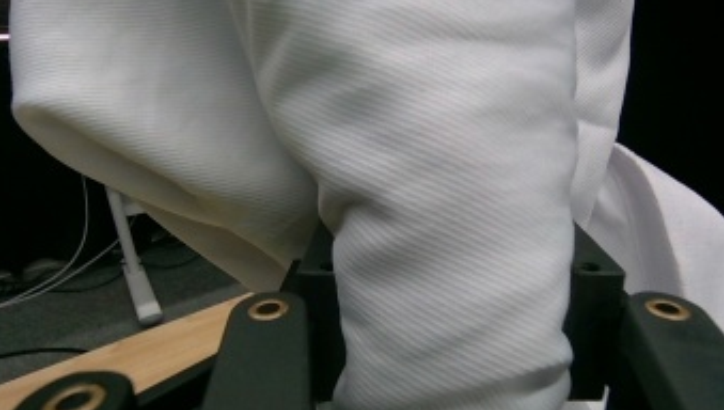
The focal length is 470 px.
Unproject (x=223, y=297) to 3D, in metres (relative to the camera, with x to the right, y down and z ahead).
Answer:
(-0.492, 0.333, 1.693)

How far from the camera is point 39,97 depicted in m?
0.088

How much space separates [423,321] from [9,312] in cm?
198.3

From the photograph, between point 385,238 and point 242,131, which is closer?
point 385,238

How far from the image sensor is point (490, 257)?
0.067 metres

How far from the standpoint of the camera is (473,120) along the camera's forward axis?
0.066m

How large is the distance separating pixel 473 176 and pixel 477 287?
0.054 feet

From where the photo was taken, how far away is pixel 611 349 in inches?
2.96

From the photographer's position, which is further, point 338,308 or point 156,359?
point 156,359

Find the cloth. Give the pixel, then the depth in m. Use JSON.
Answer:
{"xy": [445, 274], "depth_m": 0.068}

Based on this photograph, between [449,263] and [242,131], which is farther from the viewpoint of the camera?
[242,131]

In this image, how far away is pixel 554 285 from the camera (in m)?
0.070

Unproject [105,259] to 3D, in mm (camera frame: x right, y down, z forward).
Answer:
(-1002, 215, 1888)

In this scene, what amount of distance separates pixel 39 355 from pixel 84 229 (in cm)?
55.6

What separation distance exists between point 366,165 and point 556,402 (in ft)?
0.157

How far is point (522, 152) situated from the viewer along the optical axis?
69mm

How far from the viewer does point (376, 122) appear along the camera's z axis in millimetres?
68

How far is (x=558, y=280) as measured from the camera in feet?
0.233
